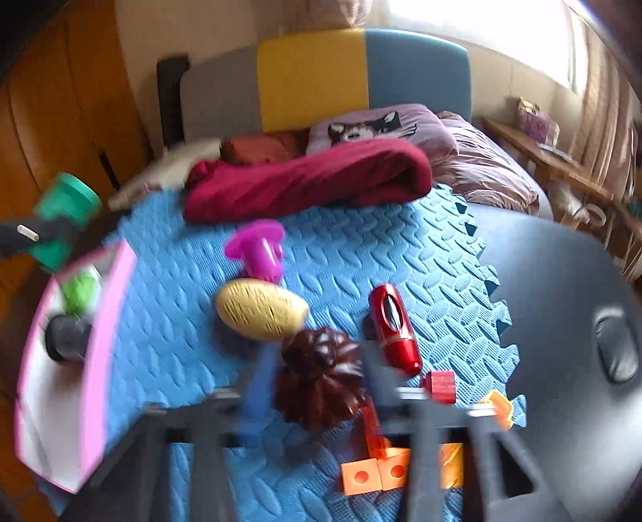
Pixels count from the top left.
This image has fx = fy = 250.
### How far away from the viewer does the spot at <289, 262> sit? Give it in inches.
9.3 in.

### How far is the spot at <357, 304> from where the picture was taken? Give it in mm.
198 mm.

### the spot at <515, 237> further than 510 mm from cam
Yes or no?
No.

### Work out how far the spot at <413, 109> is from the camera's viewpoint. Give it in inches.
20.4 in.

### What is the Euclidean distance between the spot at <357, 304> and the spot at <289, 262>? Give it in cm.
7.9 cm.

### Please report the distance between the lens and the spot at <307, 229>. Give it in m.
0.267 m.

